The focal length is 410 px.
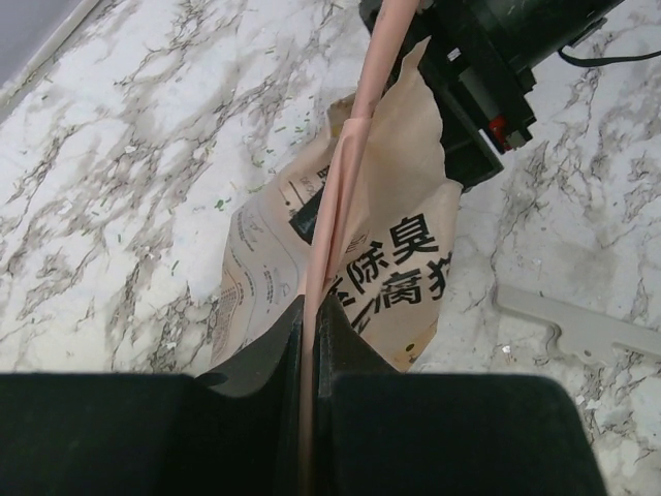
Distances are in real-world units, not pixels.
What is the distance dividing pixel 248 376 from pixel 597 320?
34.7 centimetres

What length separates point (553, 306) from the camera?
0.34 meters

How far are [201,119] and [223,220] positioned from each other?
114mm

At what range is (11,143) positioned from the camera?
1.387 ft

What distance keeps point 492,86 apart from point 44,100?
471 mm

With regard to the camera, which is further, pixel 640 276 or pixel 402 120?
pixel 640 276

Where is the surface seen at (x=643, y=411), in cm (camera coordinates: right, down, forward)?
(24.7, 12.6, 31.9)

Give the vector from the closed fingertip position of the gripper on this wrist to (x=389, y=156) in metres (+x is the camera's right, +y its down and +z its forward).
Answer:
(0.029, -0.057, 0.012)

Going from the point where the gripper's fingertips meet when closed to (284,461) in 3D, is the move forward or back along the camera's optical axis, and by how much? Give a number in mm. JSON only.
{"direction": "back", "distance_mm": 81}

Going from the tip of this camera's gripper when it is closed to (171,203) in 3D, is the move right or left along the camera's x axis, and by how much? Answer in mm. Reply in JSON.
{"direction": "left", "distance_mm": 150}

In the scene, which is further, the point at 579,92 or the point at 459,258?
the point at 579,92

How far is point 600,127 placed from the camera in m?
0.38

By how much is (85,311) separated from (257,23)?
0.34 m

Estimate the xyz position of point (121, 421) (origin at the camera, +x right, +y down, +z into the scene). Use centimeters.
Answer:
(-1.6, 1.3, 3.1)

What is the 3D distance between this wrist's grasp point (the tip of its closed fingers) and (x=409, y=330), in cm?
9.1

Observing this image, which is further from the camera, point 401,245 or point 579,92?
point 579,92

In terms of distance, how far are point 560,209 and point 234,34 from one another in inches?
14.84

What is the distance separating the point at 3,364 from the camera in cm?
36.4

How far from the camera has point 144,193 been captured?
1.301 ft

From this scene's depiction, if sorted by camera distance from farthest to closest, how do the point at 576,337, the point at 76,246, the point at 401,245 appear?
the point at 76,246 → the point at 576,337 → the point at 401,245

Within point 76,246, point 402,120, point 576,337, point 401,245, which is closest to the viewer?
point 402,120

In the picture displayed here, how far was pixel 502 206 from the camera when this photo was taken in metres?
0.37

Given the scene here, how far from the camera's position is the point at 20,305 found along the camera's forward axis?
0.38 metres

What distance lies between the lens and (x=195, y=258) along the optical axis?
37.6 centimetres

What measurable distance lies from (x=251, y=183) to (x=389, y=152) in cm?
25.4

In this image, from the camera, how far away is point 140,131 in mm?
414

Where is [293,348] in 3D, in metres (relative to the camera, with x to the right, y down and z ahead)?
(-0.009, 0.022, 0.095)
